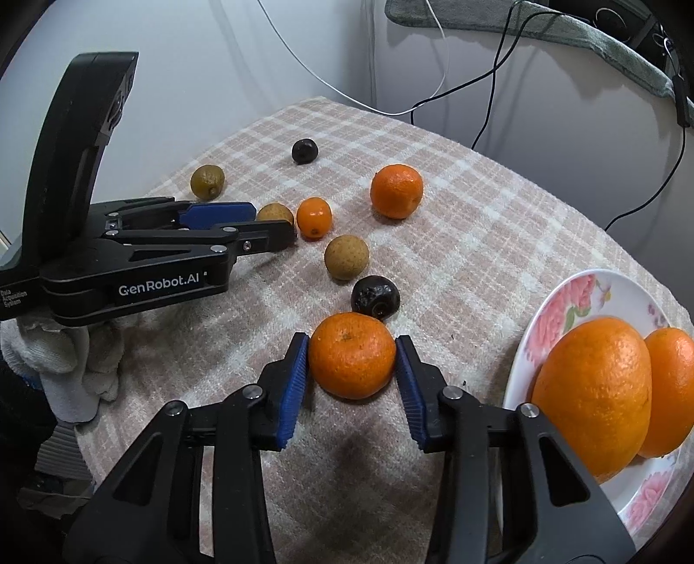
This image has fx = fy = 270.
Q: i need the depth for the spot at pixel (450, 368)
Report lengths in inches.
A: around 4.8 in
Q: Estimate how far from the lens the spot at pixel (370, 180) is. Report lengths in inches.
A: around 8.2 in
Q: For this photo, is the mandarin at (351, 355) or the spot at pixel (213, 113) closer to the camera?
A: the mandarin at (351, 355)
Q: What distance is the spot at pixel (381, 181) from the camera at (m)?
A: around 0.164 m
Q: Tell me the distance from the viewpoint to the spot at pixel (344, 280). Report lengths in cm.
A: around 15.5 cm
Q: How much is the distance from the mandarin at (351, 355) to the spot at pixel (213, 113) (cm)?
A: around 33.0 cm
